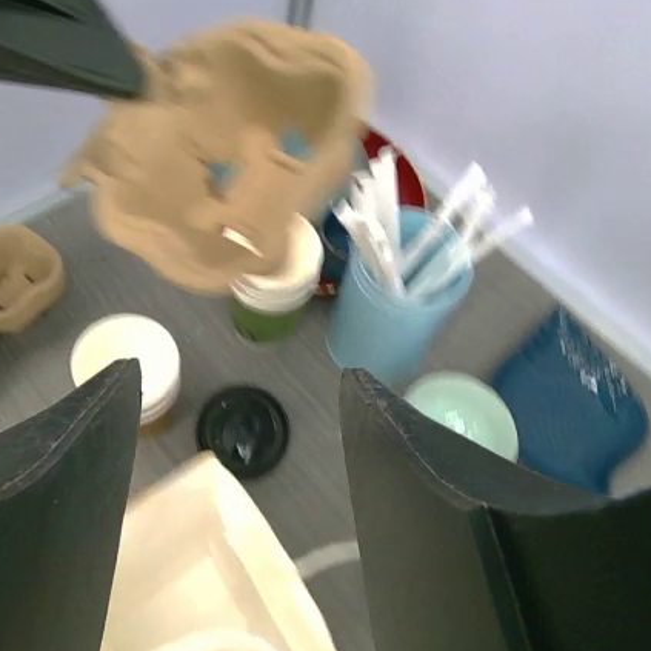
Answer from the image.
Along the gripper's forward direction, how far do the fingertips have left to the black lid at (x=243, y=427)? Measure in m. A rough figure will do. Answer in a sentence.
The along-axis distance from the fingertips to the black lid at (x=243, y=427) works out to 0.19 m.
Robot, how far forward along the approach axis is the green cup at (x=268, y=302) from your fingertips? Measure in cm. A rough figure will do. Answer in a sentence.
Along the gripper's pointing direction, the green cup at (x=268, y=302) lies ahead of the fingertips by 27 cm.
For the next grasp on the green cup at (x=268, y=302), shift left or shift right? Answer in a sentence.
Relative to the end effector, the green cup at (x=268, y=302) falls on the right.
